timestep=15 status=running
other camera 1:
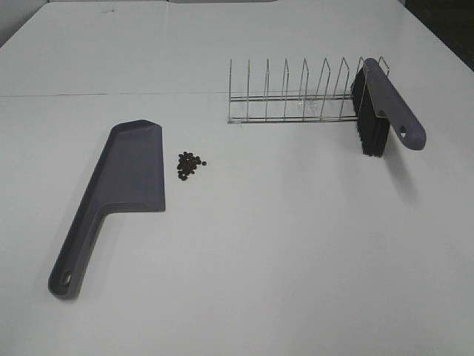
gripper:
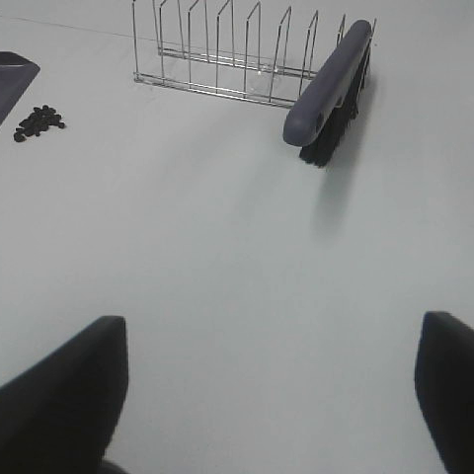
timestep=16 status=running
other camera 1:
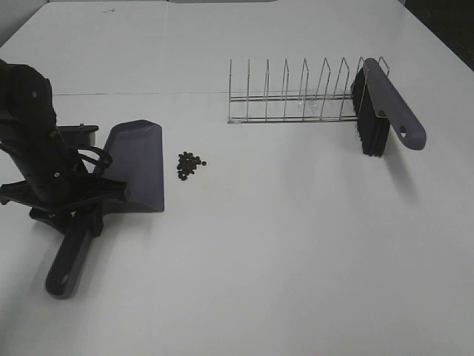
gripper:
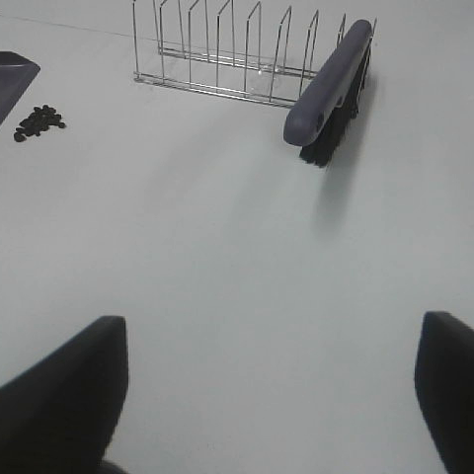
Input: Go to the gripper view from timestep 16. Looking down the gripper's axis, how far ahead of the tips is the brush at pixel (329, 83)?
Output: about 14.4in
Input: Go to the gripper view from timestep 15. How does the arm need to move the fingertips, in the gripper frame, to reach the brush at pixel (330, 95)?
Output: right: 2.4in, up: 0.7in, forward: 13.7in
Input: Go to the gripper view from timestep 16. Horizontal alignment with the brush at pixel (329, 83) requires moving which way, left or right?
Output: right
